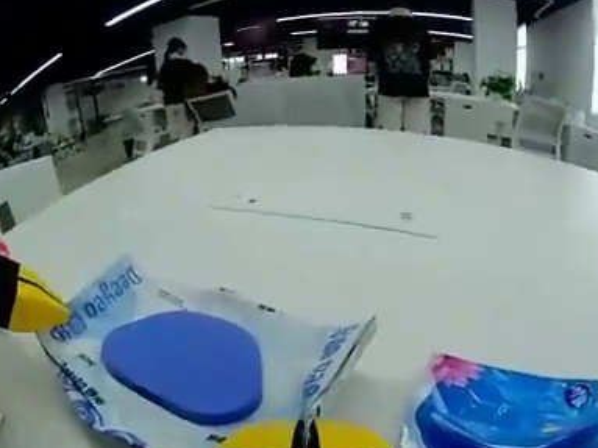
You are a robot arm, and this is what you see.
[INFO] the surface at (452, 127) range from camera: 104 in
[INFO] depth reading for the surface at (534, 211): 15 in
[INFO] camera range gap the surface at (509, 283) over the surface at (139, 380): 3 in
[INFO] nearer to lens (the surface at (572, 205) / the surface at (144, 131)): the surface at (572, 205)
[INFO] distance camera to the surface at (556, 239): 12 in
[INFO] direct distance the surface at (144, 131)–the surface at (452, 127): 112 in
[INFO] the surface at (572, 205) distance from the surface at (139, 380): 24 in
